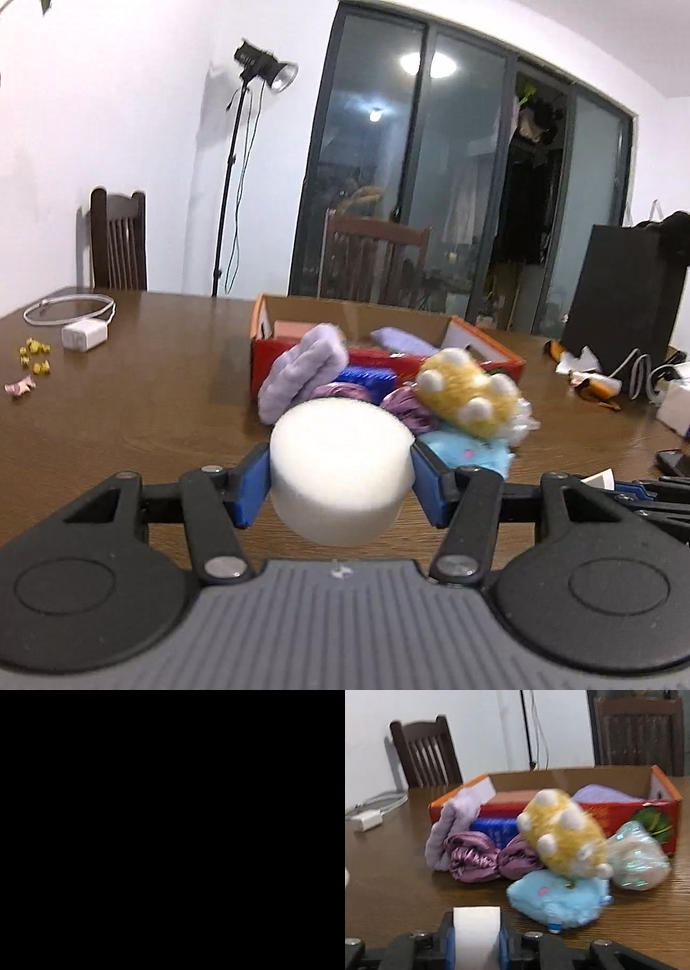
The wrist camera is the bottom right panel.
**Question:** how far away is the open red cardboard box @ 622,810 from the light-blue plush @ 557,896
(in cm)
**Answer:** It comes to 15.3 centimeters.

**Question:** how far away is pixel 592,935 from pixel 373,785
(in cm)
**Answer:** It comes to 90.7 centimeters.

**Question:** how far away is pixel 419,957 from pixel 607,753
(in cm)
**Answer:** It comes to 140.2 centimeters.

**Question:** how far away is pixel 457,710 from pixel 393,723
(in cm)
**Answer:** It comes to 61.5 centimeters.

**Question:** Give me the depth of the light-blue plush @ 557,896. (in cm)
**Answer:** The light-blue plush @ 557,896 sits about 25.0 centimeters away.

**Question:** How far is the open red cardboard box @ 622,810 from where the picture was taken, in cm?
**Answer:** I'd estimate 35.1 centimeters.

